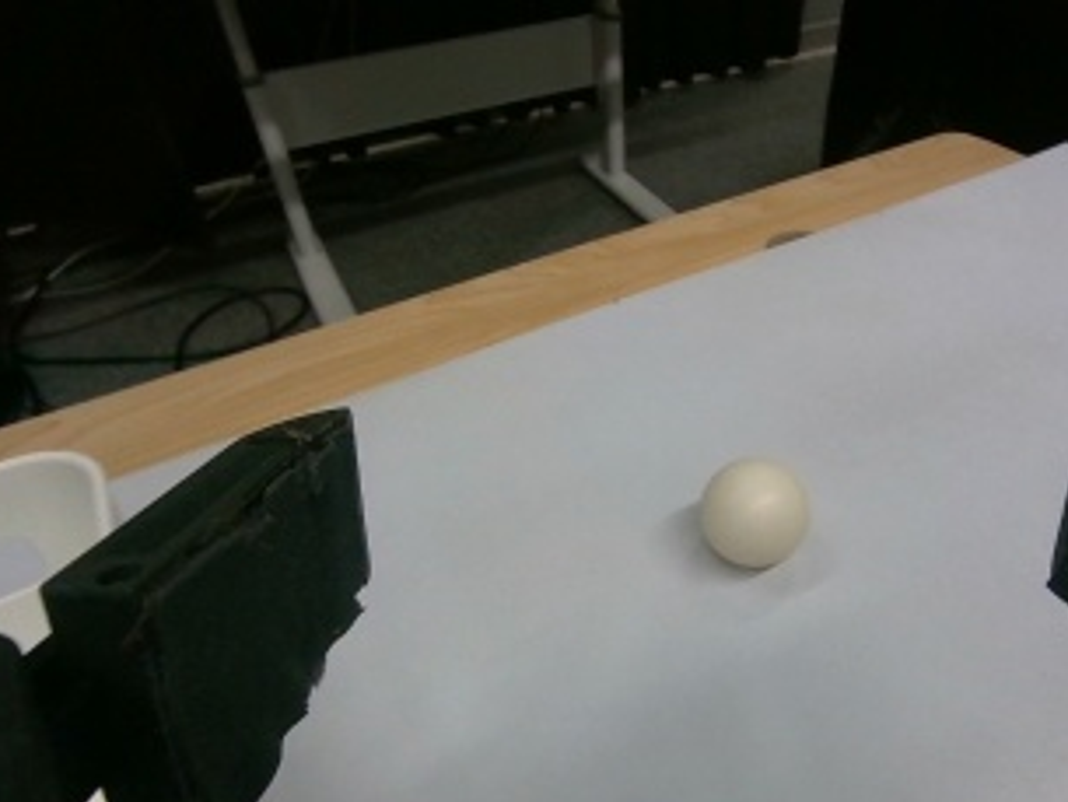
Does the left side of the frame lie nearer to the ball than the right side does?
no

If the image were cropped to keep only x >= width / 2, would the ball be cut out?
no

